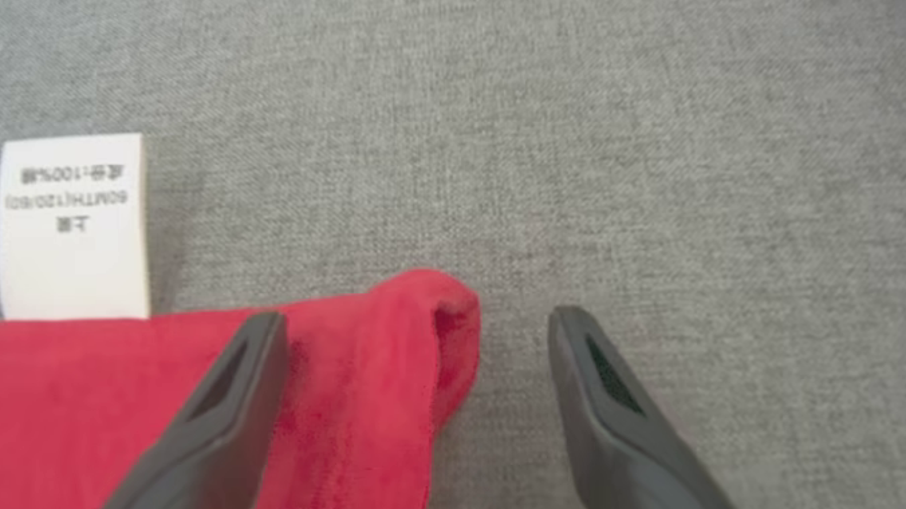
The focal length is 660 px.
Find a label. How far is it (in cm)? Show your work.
Location: (73, 219)
Opposite edges: (67, 139), (74, 318)
Apparent span = sqrt((74 - 67)^2 + (318 - 139)^2) = 179 px
Real span ≈ 3.2 cm
Distance = focal length * real span / apparent span = 660 * 3.2 / 179 = 11.8 cm
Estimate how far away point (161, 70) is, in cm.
15.7
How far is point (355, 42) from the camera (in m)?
0.153
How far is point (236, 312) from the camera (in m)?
0.119
